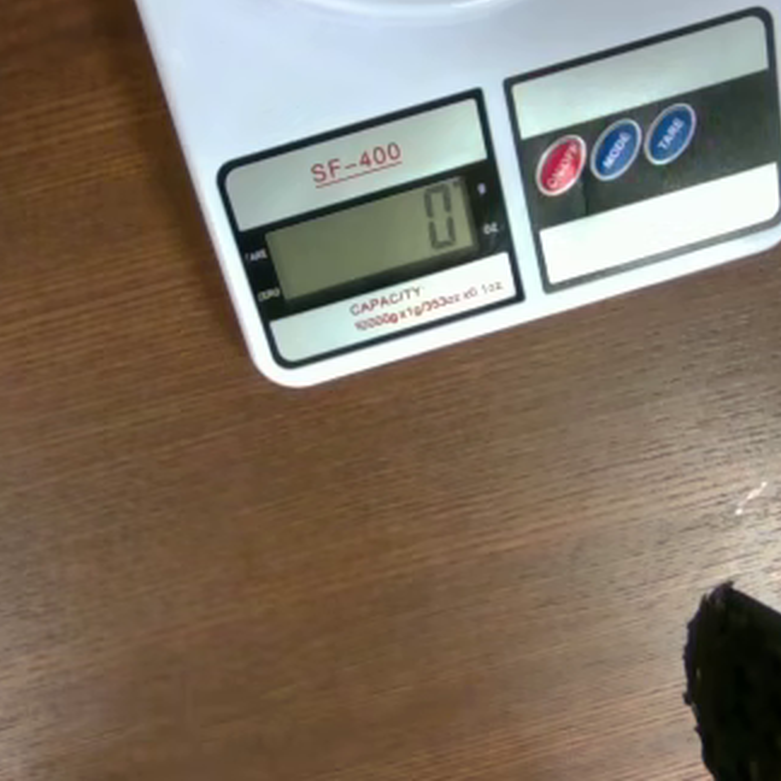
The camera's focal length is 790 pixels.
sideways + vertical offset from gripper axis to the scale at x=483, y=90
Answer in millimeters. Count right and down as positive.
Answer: 36, -45
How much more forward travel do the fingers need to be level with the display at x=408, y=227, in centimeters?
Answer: 12.2
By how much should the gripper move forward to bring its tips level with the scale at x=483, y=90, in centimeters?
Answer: 12.9
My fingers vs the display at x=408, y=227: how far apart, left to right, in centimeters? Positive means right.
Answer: 1.9
